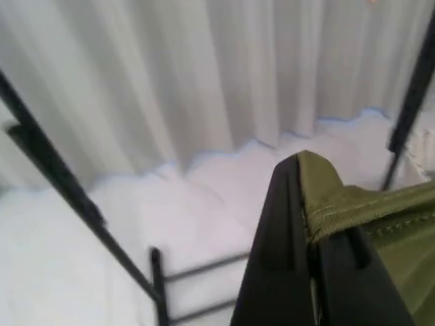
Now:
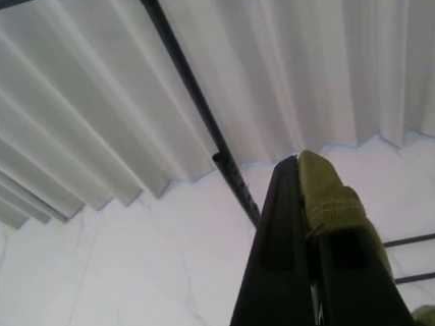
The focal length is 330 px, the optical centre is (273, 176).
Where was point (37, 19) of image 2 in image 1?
out of view
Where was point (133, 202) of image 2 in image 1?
out of view
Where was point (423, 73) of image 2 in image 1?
[291, 72]
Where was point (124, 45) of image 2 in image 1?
out of view
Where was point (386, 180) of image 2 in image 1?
[264, 183]
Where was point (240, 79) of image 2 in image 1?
[85, 66]
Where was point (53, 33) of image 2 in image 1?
out of view
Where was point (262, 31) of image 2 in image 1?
[107, 6]
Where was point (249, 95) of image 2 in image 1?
[98, 87]
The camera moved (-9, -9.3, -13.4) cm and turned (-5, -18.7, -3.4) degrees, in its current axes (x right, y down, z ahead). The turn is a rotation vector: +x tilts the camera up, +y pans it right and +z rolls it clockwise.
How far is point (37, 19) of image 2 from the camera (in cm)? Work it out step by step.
Same point in image 1: out of view, so can't triangulate
Estimated depth ≈ 101.1 cm
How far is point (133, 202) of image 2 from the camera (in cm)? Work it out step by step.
Same point in image 1: out of view, so can't triangulate
Estimated depth ≈ 169.5 cm
